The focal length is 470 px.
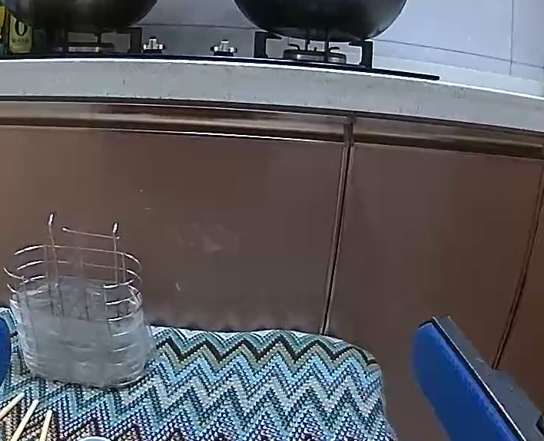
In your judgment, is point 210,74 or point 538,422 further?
point 210,74

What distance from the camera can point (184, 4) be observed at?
100.2 cm

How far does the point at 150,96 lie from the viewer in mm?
501

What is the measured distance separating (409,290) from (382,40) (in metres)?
0.686

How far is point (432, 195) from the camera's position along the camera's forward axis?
1.879 feet

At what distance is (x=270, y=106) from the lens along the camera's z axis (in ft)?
1.705

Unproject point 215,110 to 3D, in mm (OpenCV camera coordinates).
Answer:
(-62, -123, 518)

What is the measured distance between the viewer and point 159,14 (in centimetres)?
100.5

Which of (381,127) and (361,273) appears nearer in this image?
(381,127)

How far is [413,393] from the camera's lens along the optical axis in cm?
67.6

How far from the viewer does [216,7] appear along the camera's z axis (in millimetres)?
1009

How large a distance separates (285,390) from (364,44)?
613 millimetres

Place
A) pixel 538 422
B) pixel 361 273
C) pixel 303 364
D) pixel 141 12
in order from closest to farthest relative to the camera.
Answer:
pixel 538 422 → pixel 303 364 → pixel 361 273 → pixel 141 12

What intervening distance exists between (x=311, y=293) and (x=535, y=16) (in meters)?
1.014

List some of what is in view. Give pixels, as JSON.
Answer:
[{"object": "round wire holder", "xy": [78, 309]}]

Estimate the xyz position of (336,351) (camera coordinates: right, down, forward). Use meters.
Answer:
(0.081, 0.159, 0.557)

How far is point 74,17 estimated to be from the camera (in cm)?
68.4

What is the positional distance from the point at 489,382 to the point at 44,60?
0.541 meters
